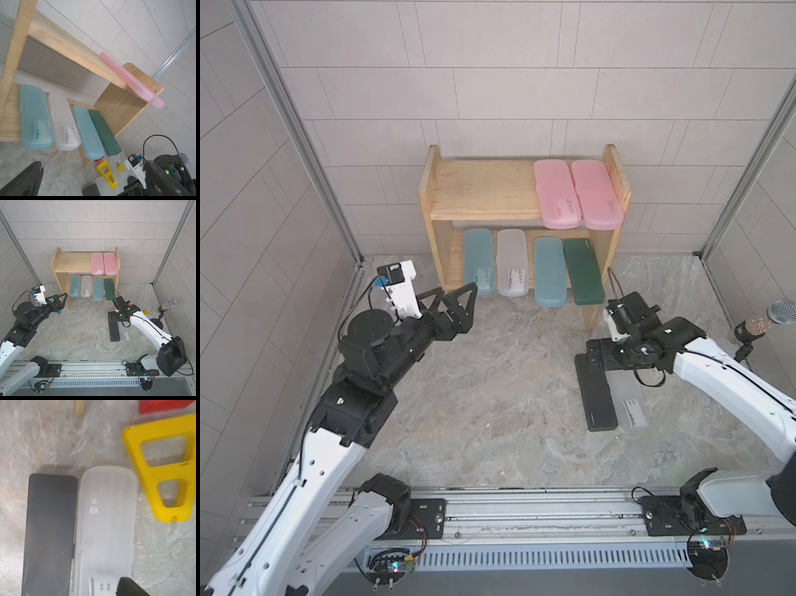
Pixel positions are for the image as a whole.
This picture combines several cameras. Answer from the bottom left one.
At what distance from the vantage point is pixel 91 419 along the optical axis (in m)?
0.231

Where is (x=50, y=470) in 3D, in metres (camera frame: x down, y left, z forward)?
(-0.039, 0.072, 0.220)

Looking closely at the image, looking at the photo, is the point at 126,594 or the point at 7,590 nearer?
the point at 126,594

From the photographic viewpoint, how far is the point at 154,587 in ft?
0.850

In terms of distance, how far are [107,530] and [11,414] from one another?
21.8cm

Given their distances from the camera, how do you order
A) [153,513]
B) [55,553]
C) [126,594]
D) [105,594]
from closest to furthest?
1. [126,594]
2. [55,553]
3. [105,594]
4. [153,513]

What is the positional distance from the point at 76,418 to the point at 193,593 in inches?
11.32

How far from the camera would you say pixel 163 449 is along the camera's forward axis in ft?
0.832

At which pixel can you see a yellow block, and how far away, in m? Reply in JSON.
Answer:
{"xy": [167, 467], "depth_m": 0.238}

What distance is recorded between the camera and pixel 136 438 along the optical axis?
0.232 meters

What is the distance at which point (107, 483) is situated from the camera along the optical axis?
8.95 inches

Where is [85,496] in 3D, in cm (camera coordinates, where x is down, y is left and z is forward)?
(-0.2, 1.9, 21.7)

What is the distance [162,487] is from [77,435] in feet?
0.451

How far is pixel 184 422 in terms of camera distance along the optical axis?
243 mm

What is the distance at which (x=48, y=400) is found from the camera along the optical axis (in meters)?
0.216

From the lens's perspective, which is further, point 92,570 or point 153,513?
point 153,513

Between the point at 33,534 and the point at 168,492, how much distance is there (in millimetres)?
198

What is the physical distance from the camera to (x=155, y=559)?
0.844 ft
